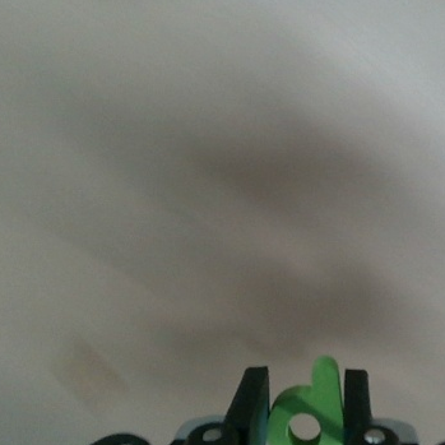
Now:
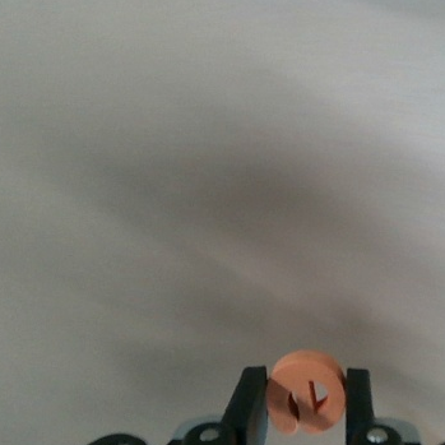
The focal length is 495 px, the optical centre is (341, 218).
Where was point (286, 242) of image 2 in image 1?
out of view
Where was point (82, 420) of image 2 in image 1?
out of view
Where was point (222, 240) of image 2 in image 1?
out of view
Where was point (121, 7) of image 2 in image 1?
out of view
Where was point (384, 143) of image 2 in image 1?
[19, 88]
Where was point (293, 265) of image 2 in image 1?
out of view
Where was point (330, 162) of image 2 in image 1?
out of view
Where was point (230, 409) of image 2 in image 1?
on the gripper
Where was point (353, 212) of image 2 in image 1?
out of view
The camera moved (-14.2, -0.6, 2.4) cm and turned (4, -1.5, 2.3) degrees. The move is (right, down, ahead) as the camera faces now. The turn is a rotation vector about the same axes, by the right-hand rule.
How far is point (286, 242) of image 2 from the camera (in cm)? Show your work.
In image 1: out of view, so can't triangulate
Estimated depth ≈ 18.6 cm
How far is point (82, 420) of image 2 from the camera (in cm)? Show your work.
In image 1: out of view, so can't triangulate
Estimated depth ≈ 20.0 cm
